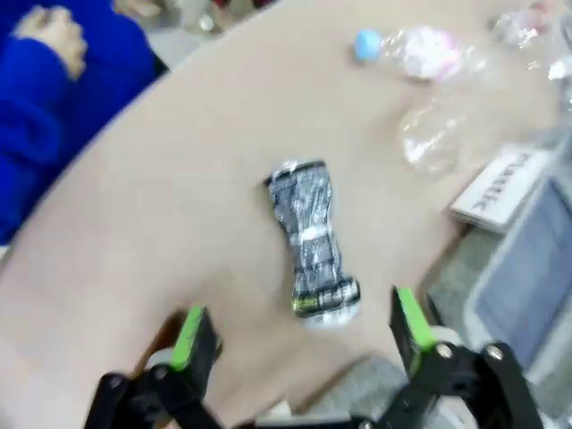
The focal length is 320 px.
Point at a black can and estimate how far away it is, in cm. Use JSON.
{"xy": [314, 254], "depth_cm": 25.1}
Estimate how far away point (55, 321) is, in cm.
26.3
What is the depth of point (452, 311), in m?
0.239
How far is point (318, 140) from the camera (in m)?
0.306
